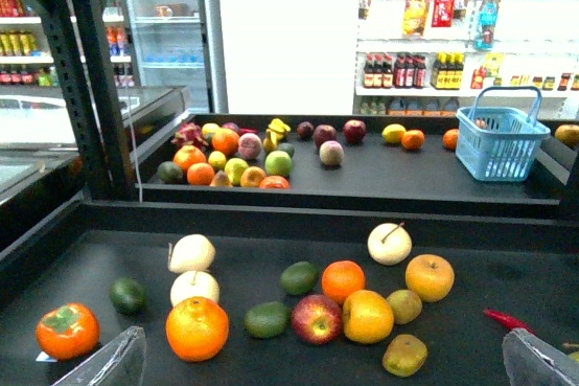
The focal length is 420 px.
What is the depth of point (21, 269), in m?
0.81
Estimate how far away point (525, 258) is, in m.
0.90
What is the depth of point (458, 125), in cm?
172.0
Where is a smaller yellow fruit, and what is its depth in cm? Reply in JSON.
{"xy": [393, 134], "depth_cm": 164.0}
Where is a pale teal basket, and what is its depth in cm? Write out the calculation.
Location: (498, 153)
Edges: (459, 133), (549, 133)
Apparent size = 549 − 459 = 90 px
True size ≈ 27.4 cm
Depth = focal length × true size / apparent size = 420 × 27.4 / 90 = 127.9 cm
